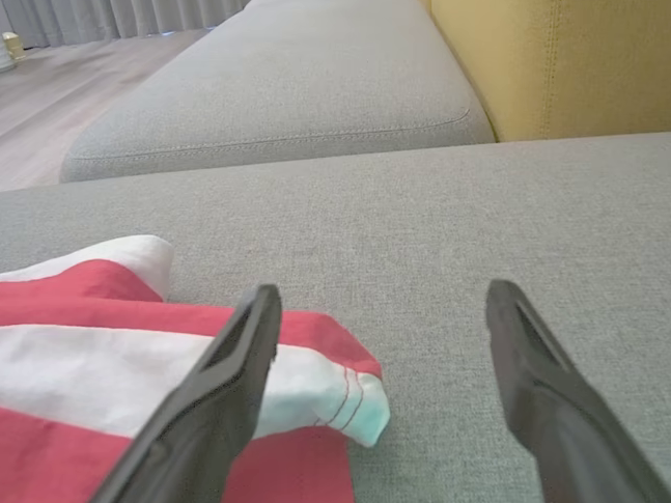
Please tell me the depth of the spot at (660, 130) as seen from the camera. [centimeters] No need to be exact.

~51 cm

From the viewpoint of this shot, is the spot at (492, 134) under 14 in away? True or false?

false

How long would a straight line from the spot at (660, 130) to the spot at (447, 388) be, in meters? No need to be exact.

~0.47 m

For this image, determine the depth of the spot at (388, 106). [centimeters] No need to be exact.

~63 cm

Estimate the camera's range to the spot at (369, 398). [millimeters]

~167 mm

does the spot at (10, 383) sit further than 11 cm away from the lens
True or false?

true

